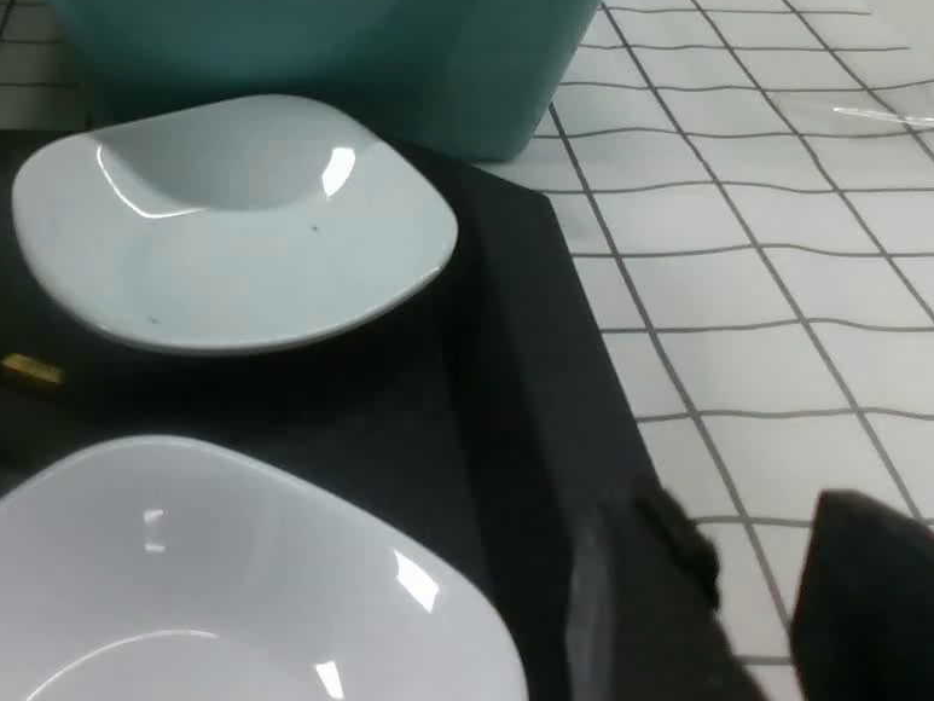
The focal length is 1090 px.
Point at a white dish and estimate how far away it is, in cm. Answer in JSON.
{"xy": [235, 225], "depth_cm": 37.9}
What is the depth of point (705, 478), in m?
0.307
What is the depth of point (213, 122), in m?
0.384
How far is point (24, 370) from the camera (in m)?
0.319
